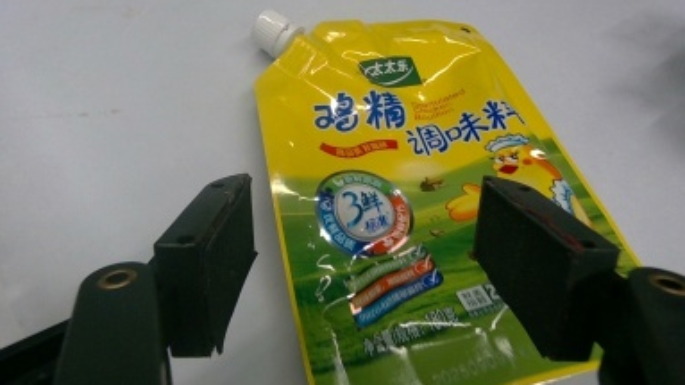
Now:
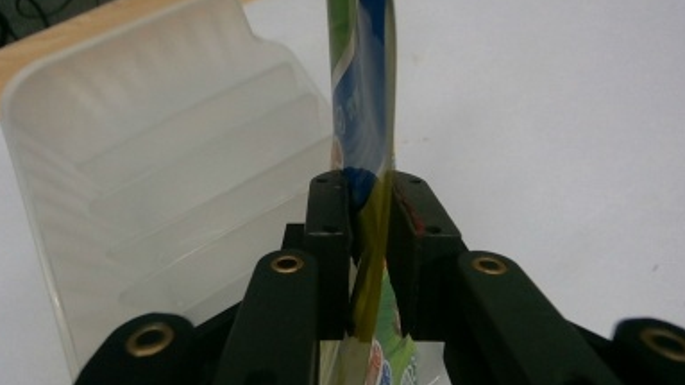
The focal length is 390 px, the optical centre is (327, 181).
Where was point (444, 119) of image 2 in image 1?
[151, 86]
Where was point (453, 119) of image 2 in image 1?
[164, 86]
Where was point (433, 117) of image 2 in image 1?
[136, 83]
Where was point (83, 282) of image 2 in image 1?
out of view
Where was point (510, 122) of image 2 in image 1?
[243, 90]
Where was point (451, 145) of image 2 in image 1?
[152, 119]
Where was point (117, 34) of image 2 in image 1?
out of view
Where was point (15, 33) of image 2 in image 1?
out of view
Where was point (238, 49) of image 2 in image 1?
out of view
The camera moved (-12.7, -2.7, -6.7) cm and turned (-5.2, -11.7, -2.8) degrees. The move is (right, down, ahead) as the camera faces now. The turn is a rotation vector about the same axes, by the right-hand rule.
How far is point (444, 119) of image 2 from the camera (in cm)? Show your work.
Match in image 1: (151, 86)
Lens distortion: small
Corrected for the turn = (151, 86) rotated by (5.2, 11.7, 2.8) degrees = (242, 49)
Shift in x = 242 − 444 = -202 px
Pixels from centre = 242 − 327 = -85 px
Depth = (focal length × move right − pixels from centre × move ahead) / shift = (390 × (-12.7) − (-85) × (-6.7)) / (-202) = (-4953 − 569.5) / (-202) = -5522.5 / (-202) = 27.3 cm
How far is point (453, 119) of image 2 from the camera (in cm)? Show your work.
Match in image 1: (164, 86)
Lens distortion: small
Corrected for the turn = (164, 86) rotated by (5.2, 11.7, 2.8) degrees = (254, 49)
Shift in x = 254 − 453 = -199 px
Pixels from centre = 254 − 327 = -73 px
Depth = (focal length × move right − pixels from centre × move ahead) / shift = (390 × (-12.7) − (-73) × (-6.7)) / (-199) = (-4953 − 489.1) / (-199) = -5442.1 / (-199) = 27.3 cm
